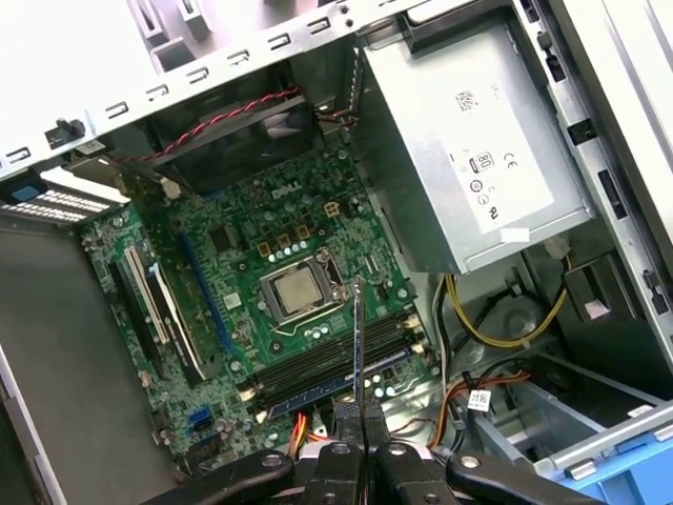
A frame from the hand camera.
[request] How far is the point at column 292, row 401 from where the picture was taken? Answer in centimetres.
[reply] around 33.9 cm
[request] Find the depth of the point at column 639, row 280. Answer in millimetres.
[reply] around 213 mm
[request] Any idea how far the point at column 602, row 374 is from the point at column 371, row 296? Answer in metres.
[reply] around 0.181 m
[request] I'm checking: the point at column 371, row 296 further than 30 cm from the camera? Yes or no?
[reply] yes
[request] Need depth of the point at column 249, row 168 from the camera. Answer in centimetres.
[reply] around 30.4 cm
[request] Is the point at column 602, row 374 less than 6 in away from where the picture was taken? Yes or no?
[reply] no
